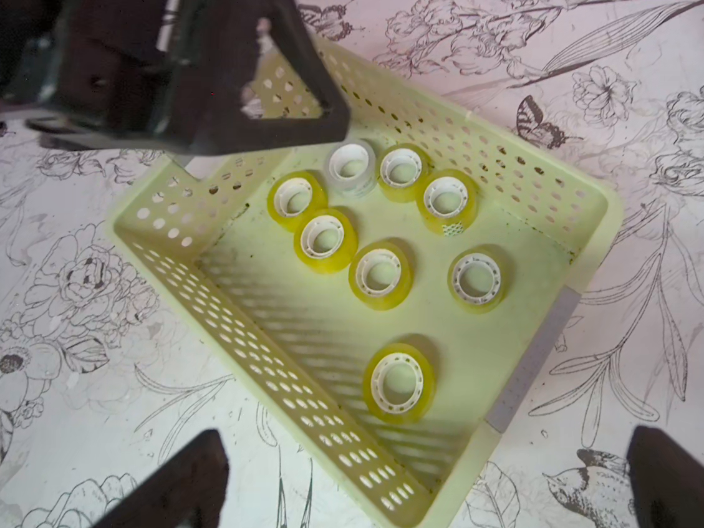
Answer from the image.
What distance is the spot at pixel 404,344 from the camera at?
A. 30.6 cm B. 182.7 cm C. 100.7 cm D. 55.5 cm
A
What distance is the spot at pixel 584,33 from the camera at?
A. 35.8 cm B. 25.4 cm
A
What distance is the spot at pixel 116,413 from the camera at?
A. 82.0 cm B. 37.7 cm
B
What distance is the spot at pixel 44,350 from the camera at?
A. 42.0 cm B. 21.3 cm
A
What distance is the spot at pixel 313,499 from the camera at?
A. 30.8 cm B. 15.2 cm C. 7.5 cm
A
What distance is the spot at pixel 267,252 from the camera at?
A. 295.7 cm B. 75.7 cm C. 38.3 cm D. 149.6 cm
C
